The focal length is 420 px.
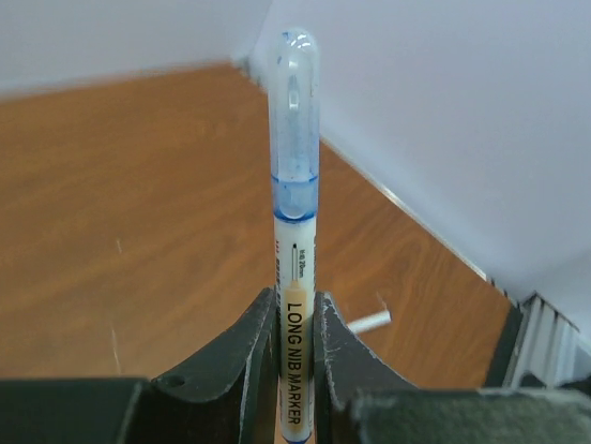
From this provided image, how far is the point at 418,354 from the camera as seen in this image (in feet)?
1.751

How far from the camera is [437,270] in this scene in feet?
2.203

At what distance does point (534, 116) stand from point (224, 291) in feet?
1.741

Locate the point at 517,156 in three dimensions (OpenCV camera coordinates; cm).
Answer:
(36.2, -10.8, 65.8)

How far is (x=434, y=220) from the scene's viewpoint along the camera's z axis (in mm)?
790

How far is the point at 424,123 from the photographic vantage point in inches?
28.86

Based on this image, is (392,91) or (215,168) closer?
(215,168)

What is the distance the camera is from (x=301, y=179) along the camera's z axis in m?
0.104

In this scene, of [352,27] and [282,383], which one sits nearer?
[282,383]

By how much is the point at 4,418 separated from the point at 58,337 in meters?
0.406

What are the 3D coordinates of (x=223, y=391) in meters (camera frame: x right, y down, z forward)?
(-0.011, 0.027, 0.066)

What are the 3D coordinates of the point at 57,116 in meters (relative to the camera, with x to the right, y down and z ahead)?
(-0.311, -0.138, 0.563)

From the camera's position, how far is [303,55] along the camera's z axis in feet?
0.307

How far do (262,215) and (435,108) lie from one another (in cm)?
36.2

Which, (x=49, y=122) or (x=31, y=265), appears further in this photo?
(x=49, y=122)

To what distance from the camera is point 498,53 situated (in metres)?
0.622

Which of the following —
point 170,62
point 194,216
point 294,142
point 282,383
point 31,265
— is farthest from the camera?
point 170,62

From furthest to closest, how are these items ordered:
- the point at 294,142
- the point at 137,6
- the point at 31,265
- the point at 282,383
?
1. the point at 137,6
2. the point at 31,265
3. the point at 282,383
4. the point at 294,142

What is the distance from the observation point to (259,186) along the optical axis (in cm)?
63.3

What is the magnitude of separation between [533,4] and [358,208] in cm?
38.9

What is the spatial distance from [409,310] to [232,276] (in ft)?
0.846

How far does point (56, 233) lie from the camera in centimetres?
45.1

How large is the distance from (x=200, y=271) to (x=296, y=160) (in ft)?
1.339
